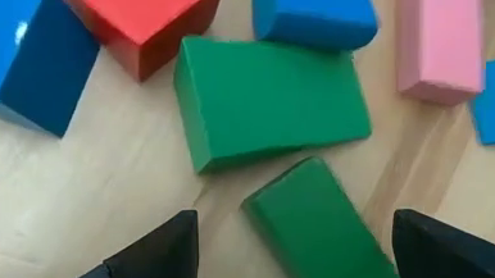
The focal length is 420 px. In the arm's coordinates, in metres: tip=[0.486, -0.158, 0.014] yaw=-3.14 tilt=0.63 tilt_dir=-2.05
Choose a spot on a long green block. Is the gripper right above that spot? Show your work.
Long green block: at (339, 272)
Where the gripper would land: (291, 233)
Gap right in the image ≈ 0.012 m
Gap up in the image ≈ -0.010 m
Image right, in the arm's axes = (cos(yaw), sin(yaw)) = (cos(-3.14), sin(-3.14)) = (-1.000, -0.002)
Image up, in the arm's axes = (-sin(yaw), cos(yaw)) = (0.002, -1.000)
Move = gap right × image right + gap up × image up = 0.012 × (-1.000, -0.002) + (-0.010) × (0.002, -1.000) = (-0.012, 0.010) m
Goal = tip + move = (0.486, -0.158) + (-0.012, 0.010) = (0.474, -0.148) m
Length of the move = √((-0.012)² + 0.010²) = 0.016 m
Lined up (within 0.02 m)? 0.016 < 0.02, so yes
